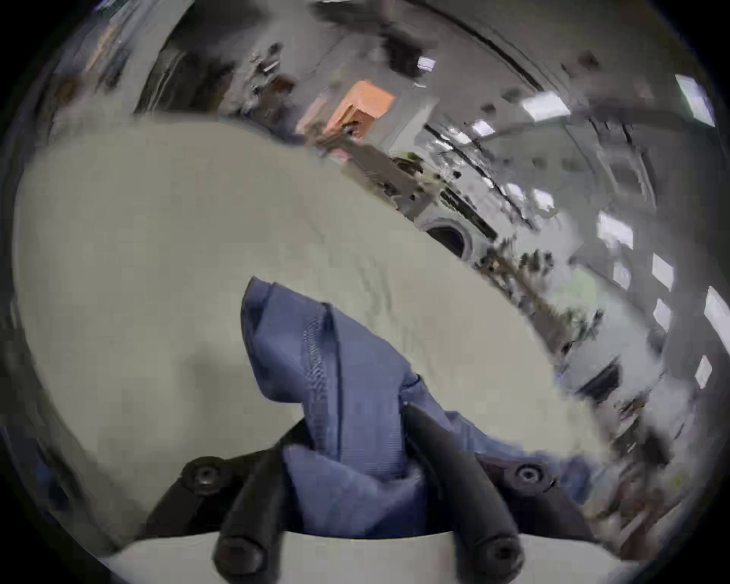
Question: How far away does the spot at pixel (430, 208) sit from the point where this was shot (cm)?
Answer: 138.6

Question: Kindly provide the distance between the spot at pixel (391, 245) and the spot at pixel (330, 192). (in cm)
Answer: 24.2

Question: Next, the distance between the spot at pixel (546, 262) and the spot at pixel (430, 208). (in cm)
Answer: 382.0

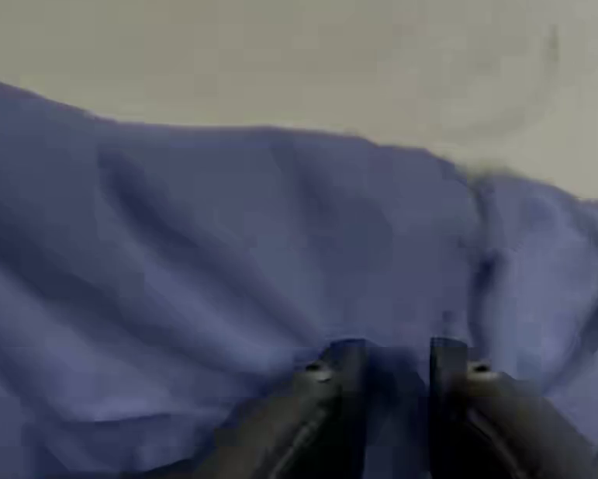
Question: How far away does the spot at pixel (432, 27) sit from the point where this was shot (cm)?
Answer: 24.8

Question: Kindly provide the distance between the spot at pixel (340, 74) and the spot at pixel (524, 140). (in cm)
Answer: 12.8

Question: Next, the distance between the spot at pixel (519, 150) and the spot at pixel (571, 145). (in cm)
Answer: 6.9

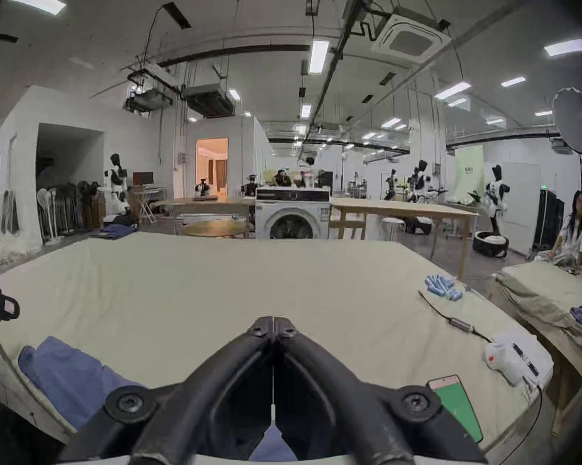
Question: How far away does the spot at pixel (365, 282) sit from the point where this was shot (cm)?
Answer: 68.0

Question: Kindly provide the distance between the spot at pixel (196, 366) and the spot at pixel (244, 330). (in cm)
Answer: 14.0

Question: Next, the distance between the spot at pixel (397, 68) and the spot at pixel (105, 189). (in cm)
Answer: 880.8

